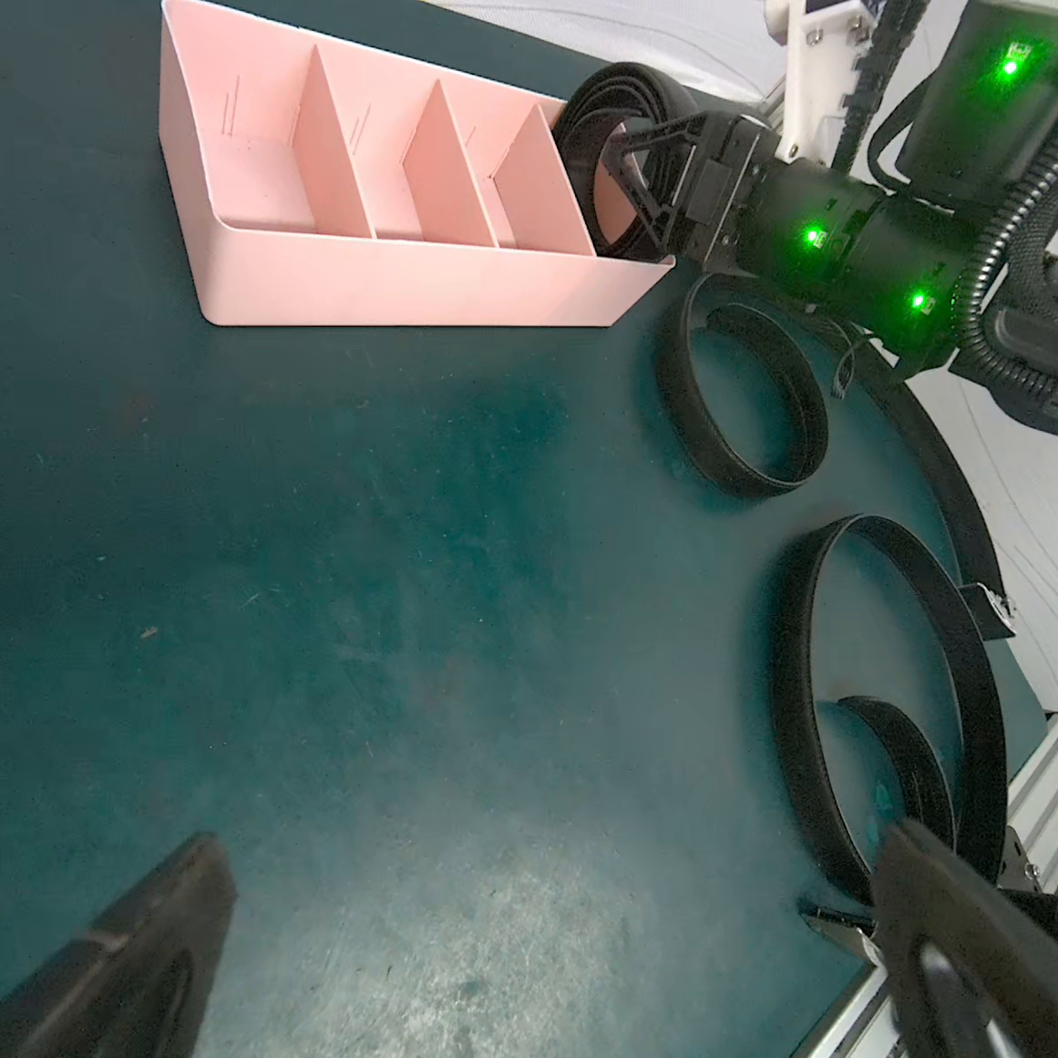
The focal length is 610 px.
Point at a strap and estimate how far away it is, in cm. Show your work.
Location: (742, 321)
Edge pixels: (689, 290), (789, 489)
Size in pixels = sqrt((789 - 689)^2 + (489 - 290)^2) = 223 px
Actual size: about 17.6 cm
Depth = focal length * actual size / size in pixels = 610 * 17.6 / 223 = 48.1 cm
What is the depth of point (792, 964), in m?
0.373
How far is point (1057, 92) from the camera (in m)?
0.216
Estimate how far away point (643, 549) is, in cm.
41.1
